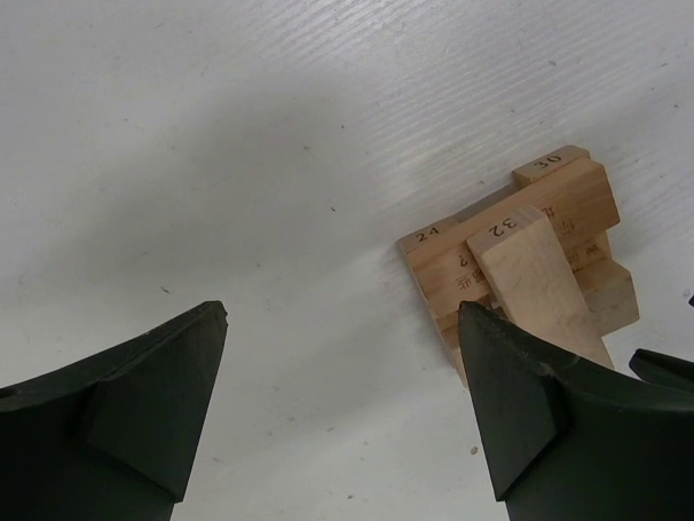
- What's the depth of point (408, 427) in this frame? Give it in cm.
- 22.3 cm
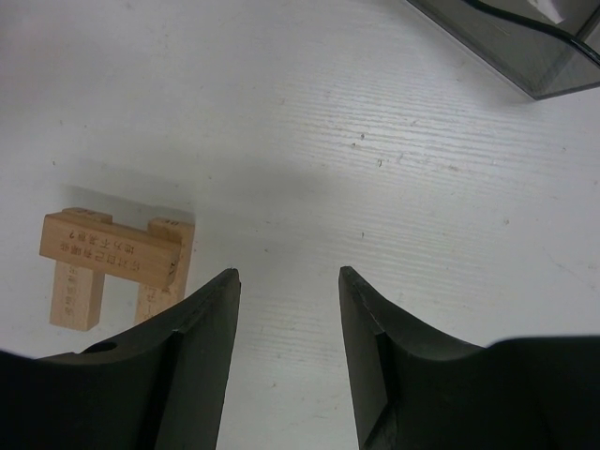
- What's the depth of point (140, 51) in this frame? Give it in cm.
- 21.3 cm
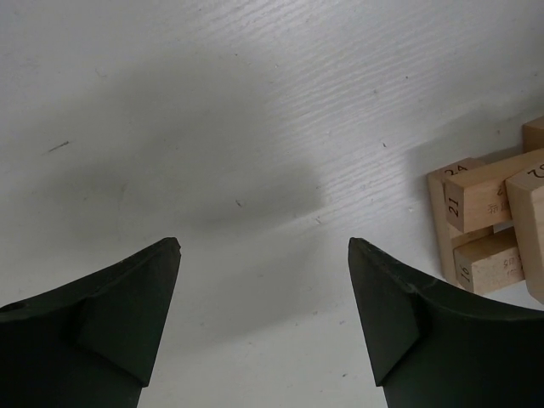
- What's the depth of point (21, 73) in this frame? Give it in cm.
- 12.6 cm
